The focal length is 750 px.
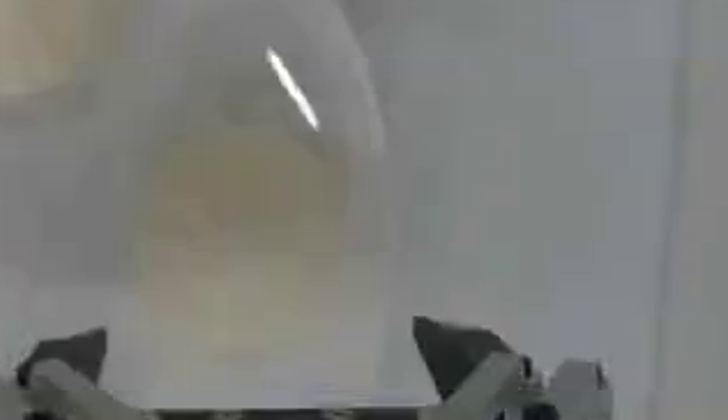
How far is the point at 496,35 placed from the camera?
357 mm

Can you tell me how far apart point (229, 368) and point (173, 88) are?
10.9 centimetres

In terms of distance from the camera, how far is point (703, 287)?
435mm

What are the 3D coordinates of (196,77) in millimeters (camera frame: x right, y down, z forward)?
(-62, -49, 270)

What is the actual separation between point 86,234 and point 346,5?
14.1 cm

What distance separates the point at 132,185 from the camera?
263 millimetres

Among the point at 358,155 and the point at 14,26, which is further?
the point at 358,155

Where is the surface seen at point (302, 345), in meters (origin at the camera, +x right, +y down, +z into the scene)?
(-0.026, 0.054, 0.306)

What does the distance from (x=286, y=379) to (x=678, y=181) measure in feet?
0.805

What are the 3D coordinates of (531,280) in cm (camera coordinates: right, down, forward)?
(7.7, 3.3, 38.1)

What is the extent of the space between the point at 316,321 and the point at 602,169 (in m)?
0.178

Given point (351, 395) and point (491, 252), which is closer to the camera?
point (351, 395)

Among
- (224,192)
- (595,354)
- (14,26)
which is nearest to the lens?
(14,26)

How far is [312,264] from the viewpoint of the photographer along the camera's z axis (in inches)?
11.93

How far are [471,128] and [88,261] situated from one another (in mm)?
182

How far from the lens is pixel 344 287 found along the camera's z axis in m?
0.311

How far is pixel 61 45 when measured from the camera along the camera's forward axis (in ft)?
0.791

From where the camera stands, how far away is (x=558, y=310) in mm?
392

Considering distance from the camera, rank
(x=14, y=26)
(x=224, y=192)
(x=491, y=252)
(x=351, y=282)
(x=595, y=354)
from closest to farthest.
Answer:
1. (x=14, y=26)
2. (x=224, y=192)
3. (x=351, y=282)
4. (x=491, y=252)
5. (x=595, y=354)

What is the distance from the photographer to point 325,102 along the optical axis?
0.955 ft

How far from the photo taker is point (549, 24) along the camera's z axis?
0.374 m

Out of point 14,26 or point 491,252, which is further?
point 491,252
